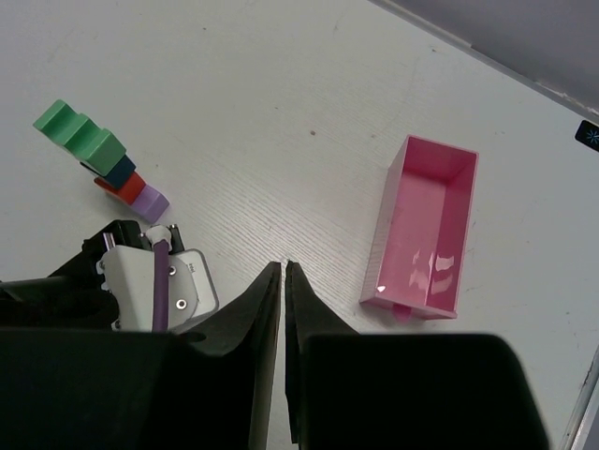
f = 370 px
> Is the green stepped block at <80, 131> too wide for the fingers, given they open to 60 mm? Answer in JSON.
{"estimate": false}
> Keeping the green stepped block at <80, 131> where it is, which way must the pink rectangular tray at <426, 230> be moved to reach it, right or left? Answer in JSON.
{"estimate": "left"}
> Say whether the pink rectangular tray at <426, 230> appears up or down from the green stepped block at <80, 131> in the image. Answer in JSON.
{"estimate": "down"}
